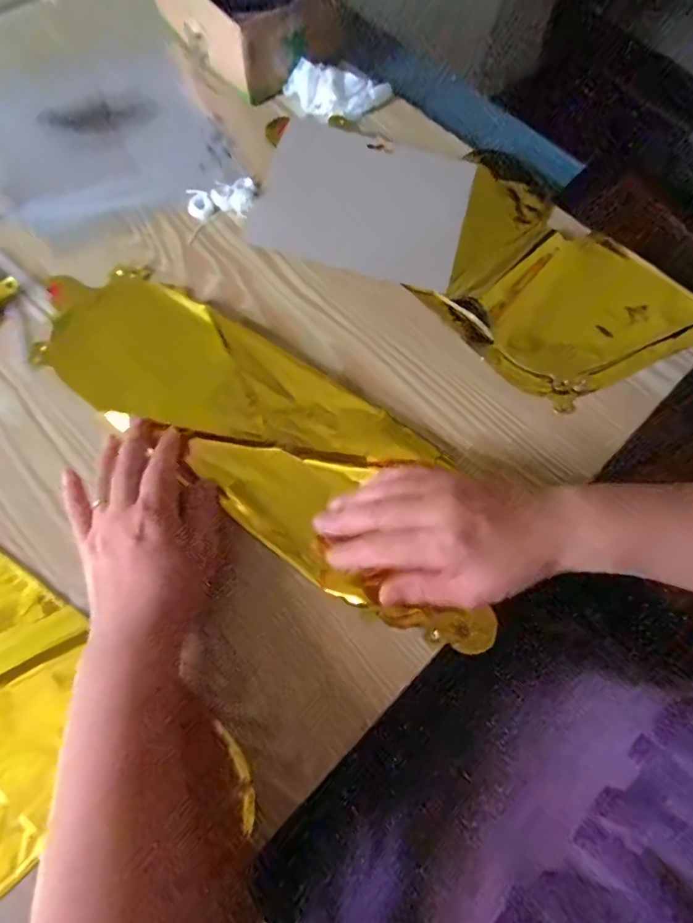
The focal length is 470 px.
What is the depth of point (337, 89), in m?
0.472
